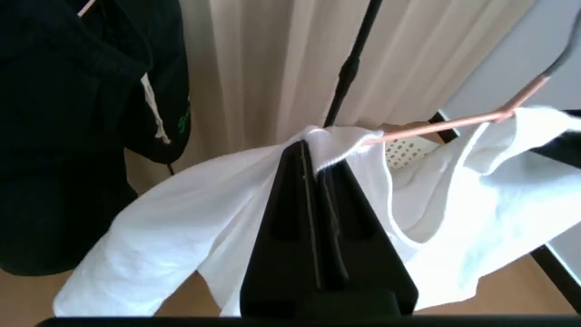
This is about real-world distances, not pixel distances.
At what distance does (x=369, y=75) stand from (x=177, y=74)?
74.1 cm

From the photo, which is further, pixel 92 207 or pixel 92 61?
pixel 92 207

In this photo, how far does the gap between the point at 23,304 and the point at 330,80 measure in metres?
1.364

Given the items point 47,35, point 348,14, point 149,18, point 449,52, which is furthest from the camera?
point 449,52

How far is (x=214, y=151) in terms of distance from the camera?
1.087 m

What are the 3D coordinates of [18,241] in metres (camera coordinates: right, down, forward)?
(-0.346, 0.101, 0.377)

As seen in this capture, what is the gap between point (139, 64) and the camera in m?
0.350

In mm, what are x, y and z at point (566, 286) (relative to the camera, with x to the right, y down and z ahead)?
(1144, 507, 1190)

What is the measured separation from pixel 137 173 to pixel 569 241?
5.473ft

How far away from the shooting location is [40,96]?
0.918 feet

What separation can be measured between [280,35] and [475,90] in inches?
43.85

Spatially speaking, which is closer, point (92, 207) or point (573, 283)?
point (92, 207)

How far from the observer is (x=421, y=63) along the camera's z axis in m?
1.109

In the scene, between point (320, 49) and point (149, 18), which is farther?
point (320, 49)

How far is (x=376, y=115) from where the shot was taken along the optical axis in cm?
131.6

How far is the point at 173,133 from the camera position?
579 mm

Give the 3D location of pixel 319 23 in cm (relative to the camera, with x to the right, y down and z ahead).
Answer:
(8.6, -37.7, 79.2)

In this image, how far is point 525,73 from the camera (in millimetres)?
1208

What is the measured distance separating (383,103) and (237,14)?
0.775m

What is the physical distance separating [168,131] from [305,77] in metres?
0.532

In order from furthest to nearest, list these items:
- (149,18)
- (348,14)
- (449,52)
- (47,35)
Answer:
(449,52)
(348,14)
(149,18)
(47,35)

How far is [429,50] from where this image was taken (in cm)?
105.8

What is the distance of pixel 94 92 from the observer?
319 millimetres
